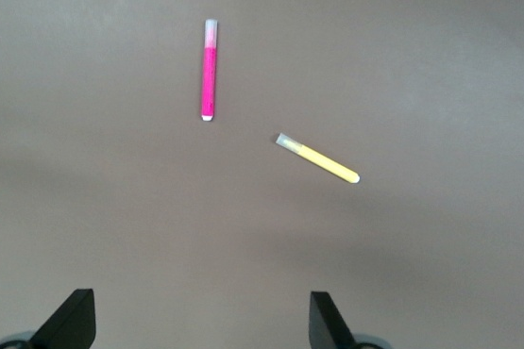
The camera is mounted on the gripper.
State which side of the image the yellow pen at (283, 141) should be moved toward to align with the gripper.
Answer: Left
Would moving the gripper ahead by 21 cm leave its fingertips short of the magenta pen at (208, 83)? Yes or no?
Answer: Yes
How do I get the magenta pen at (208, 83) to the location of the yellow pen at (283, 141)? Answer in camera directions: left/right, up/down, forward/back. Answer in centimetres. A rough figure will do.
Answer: Right: 11 cm, down: 8 cm, forward: 2 cm
